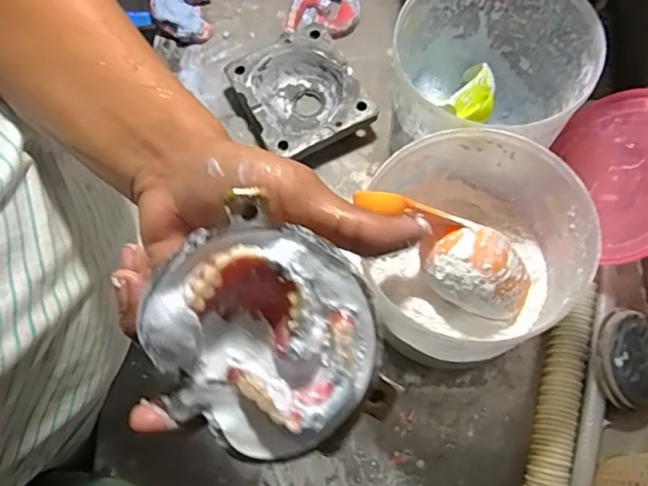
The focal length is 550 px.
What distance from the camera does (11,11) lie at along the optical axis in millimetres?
307

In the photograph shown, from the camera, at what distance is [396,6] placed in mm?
639

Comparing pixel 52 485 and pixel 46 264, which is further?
pixel 52 485

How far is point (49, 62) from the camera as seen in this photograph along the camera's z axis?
12.13 inches

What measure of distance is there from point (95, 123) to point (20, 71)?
0.202 feet

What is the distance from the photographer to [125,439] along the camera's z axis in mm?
487

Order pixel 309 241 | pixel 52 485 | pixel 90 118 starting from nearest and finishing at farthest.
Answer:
1. pixel 309 241
2. pixel 90 118
3. pixel 52 485

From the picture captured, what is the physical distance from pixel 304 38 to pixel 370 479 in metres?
0.435

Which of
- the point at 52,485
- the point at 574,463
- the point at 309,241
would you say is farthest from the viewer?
the point at 52,485

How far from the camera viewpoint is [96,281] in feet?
1.204

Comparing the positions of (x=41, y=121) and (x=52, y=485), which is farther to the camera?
(x=52, y=485)

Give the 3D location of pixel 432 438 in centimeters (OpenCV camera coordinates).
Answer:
(9.4, 16.9, 47.5)

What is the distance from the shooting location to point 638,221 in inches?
17.98

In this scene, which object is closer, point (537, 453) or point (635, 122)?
point (537, 453)

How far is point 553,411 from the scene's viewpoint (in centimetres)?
44.9

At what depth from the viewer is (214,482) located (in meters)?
0.466

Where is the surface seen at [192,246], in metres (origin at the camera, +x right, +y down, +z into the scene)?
(-0.054, 0.001, 0.226)

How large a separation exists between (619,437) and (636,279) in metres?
0.144

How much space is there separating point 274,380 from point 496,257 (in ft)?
0.723

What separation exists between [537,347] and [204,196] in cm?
36.5

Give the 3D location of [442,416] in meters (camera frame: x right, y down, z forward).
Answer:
(0.104, 0.152, 0.483)

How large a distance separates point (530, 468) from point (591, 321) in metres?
0.136

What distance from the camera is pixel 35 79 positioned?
0.312 m
